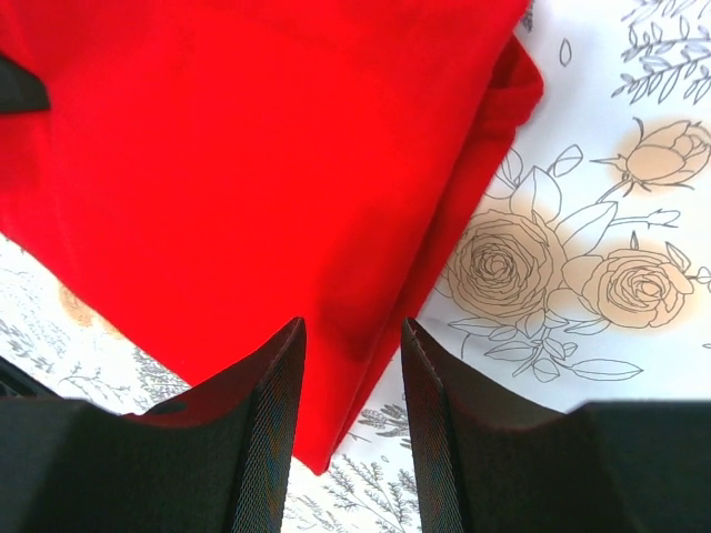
What's the camera depth reading for pixel x=408, y=438 (centimetres)? Digits only. Answer: 20
Tell me if pixel x=229, y=74 is nearer to the camera than 30 cm. Reply YES or NO. Answer: YES
dist pixel x=518, y=358 to pixel x=239, y=409 (centimetres)? Digits only. Answer: 12
Report the depth value at pixel x=561, y=234. I need it in centimetres. Digits only. Answer: 14
Distance of pixel x=382, y=354 from the lens (centimetres)? Digits only. Answer: 18
How far apart are pixel x=229, y=74 and pixel x=561, y=234 in real space, point to point (centimetres)? Digits only. Answer: 13
please estimate depth for pixel x=518, y=358
I need it in centimetres. Digits only. Answer: 16
Less than 11 cm from the camera: is that where pixel x=239, y=409 is? Reply YES or NO. Answer: YES
